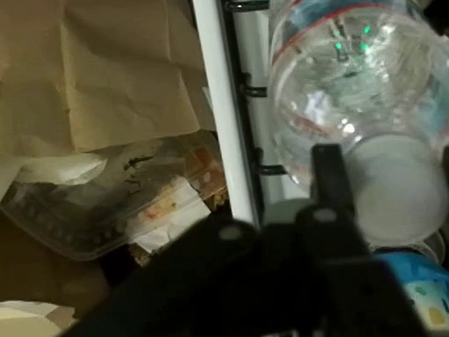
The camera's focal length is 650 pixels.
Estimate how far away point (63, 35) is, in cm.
62.2
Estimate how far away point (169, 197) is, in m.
0.724
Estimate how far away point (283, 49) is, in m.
0.219
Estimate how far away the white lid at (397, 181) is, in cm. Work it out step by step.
Real size ≈ 2.8 cm
Endpoints: (387, 134), (410, 243)
Size in the image = sqrt((410 - 387)^2 + (243 - 134)^2) = 111 px
Depth = focal length * real size / size in the image = 650 * 2.8 / 111 = 16.4 cm
